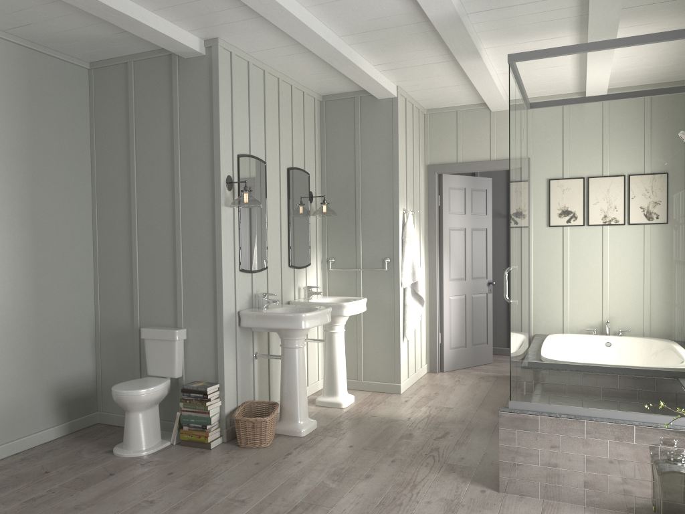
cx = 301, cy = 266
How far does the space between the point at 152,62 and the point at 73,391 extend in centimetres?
249

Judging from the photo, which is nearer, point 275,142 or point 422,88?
point 275,142

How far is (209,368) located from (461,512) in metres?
1.94

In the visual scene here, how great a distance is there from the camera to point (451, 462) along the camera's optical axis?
145 inches

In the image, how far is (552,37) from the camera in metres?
4.10

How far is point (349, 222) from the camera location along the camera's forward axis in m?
5.55

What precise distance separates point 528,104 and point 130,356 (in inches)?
127

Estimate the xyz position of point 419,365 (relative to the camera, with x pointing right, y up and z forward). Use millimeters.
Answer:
(1202, -1007, 6029)

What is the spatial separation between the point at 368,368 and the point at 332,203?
5.21ft

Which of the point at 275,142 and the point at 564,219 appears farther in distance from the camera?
the point at 275,142

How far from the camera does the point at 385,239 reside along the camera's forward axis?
5404 millimetres

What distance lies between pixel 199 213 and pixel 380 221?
1924mm

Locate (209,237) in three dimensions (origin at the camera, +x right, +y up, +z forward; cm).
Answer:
(-64, 20, 412)

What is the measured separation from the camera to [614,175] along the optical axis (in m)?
2.96

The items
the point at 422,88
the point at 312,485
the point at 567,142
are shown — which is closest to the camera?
the point at 567,142

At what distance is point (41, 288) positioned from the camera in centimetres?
413

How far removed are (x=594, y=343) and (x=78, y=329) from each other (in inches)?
137

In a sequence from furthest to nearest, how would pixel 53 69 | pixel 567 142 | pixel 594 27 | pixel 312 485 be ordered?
pixel 53 69 > pixel 594 27 > pixel 312 485 > pixel 567 142

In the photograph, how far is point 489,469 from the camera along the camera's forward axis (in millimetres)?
3552

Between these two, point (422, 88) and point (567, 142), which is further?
point (422, 88)

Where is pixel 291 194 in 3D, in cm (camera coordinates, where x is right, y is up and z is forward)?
(-8, 61, 503)

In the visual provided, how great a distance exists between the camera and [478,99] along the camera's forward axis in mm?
5818

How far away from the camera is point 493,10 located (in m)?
3.62
